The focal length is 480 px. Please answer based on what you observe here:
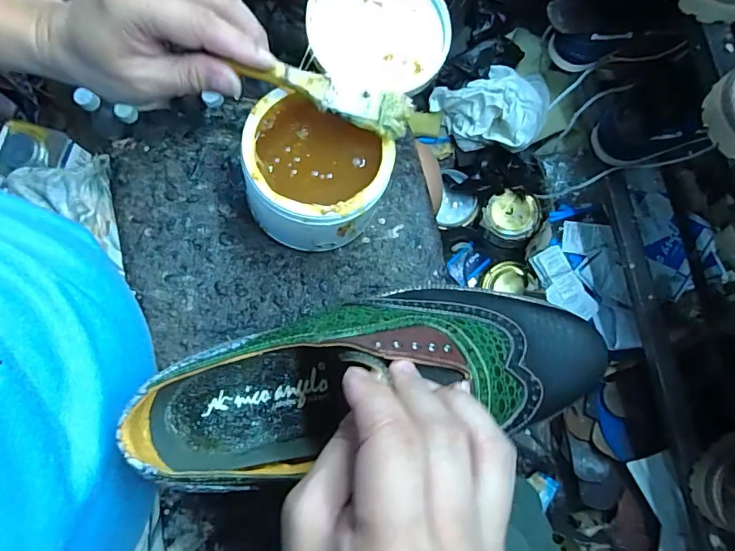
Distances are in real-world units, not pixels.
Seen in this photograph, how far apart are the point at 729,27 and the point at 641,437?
0.524m

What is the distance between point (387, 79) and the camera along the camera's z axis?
37.2cm

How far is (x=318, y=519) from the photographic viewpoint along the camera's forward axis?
17.9cm

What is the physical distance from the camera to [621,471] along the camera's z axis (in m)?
0.703

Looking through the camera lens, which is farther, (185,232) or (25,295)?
(185,232)

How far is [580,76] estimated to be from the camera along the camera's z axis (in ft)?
2.169

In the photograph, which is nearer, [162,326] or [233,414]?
[233,414]

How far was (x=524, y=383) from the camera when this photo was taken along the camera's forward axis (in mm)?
280

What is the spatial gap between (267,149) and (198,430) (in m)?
0.201

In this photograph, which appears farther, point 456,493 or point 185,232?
point 185,232

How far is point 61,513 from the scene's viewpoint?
0.761 ft

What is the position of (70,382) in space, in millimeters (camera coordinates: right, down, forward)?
(-161, 58, 265)

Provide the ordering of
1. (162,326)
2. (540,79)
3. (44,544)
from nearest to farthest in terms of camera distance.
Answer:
(44,544), (162,326), (540,79)

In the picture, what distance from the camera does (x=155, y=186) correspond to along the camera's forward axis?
39.0cm

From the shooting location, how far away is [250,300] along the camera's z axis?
379 millimetres

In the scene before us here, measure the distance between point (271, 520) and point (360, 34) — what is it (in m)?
0.365

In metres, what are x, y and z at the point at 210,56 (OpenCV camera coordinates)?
(-0.099, -0.138, 0.304)

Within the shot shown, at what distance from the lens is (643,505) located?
2.231ft

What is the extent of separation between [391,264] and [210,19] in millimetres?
217

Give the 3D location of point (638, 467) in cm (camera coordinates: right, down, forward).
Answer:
(37.1, 26.3, 65.1)

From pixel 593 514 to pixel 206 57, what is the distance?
2.660 feet

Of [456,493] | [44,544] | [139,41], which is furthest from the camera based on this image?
[139,41]

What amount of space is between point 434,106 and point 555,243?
0.294 m
